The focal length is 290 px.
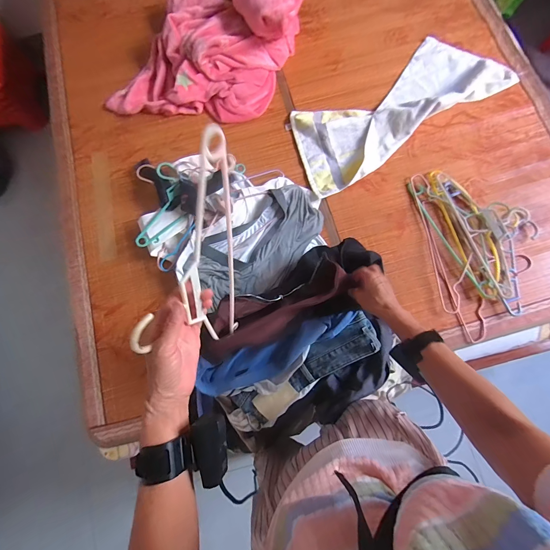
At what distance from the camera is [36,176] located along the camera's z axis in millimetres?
1590

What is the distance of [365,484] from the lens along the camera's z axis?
0.305 m

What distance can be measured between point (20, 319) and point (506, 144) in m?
2.257

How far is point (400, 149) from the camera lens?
875 mm

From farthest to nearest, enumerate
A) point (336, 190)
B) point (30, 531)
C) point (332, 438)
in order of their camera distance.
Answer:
point (30, 531)
point (336, 190)
point (332, 438)

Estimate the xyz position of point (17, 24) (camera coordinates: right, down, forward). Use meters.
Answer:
(-1.238, -1.205, 1.411)

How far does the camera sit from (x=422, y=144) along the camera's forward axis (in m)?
0.877

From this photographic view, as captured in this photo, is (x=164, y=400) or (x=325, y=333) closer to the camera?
(x=164, y=400)

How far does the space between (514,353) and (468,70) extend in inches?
34.65

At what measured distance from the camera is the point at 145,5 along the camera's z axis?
3.521 feet

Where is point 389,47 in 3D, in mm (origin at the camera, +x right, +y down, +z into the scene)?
(386, -766, 976)

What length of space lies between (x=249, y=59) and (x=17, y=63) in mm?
1341

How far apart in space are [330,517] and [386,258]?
2.109 feet

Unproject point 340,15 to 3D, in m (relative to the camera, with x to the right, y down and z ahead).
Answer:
(0.228, -0.908, 1.016)

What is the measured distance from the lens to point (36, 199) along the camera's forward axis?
161.6cm

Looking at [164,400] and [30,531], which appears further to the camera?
[30,531]

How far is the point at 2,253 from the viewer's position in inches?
59.83

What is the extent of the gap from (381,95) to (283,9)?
1.231ft

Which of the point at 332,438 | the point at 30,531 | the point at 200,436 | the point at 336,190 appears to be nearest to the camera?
the point at 200,436

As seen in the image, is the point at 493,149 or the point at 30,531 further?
the point at 30,531

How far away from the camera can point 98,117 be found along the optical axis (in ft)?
3.060

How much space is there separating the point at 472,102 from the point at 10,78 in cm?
198.8

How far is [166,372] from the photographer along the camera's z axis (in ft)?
1.051
